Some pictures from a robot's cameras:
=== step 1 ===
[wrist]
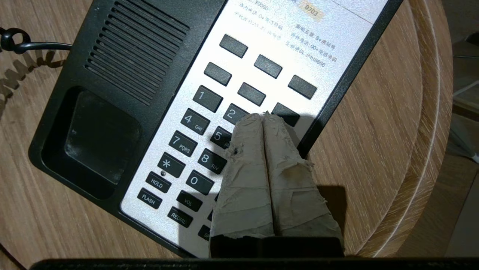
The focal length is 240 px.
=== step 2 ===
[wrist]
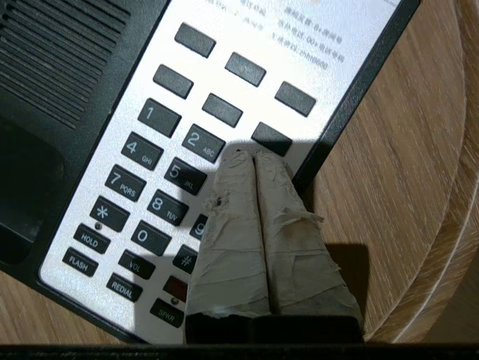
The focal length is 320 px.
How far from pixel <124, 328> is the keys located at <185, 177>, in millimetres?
~75mm.

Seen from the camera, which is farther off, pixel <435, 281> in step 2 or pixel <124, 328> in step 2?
Pixel <435, 281> in step 2.

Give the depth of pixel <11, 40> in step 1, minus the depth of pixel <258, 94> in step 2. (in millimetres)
33mm.

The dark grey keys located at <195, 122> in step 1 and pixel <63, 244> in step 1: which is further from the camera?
Pixel <63, 244> in step 1.

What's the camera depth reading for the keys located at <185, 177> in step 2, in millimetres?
~127mm.

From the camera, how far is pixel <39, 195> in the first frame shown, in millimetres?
~181mm.

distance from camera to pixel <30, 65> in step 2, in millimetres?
~121mm.

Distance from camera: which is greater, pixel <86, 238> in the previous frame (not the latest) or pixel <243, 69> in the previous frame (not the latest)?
Pixel <86, 238> in the previous frame (not the latest).

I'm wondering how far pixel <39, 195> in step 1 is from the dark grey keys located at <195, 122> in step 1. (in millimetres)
~143mm.

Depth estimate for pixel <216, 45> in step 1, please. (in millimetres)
~130mm.

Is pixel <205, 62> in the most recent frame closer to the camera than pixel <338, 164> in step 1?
Yes.

